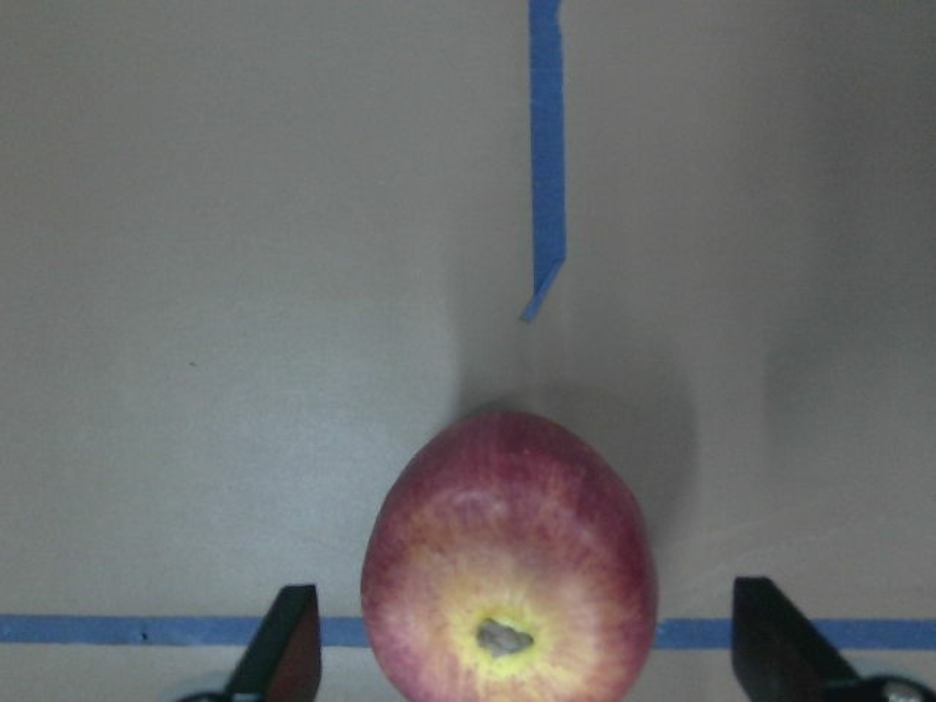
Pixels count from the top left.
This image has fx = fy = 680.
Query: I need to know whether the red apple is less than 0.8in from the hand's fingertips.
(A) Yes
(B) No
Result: A
